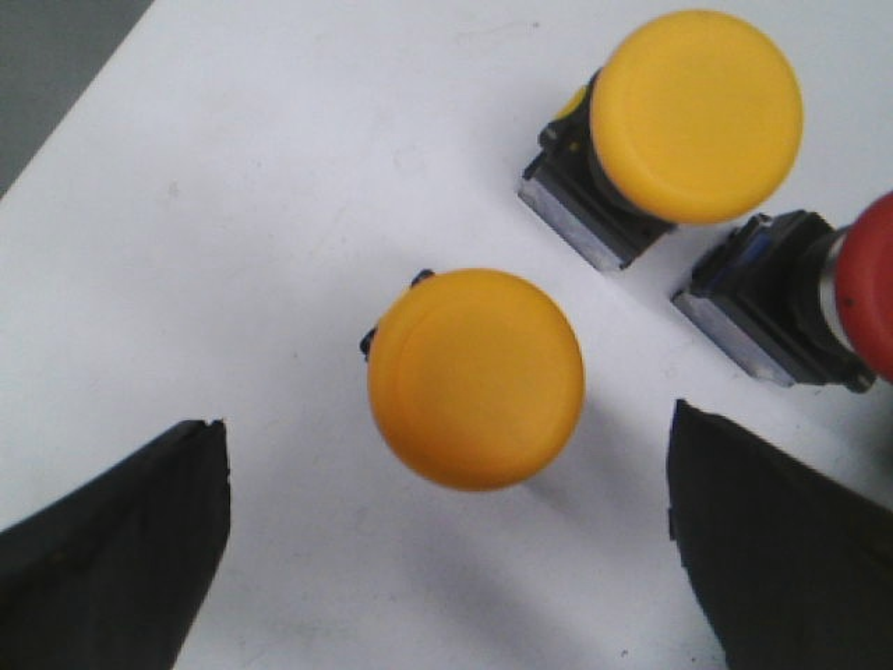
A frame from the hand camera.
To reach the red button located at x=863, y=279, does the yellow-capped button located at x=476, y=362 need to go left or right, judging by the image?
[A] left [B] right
[B]
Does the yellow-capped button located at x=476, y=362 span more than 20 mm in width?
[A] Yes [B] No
[A]
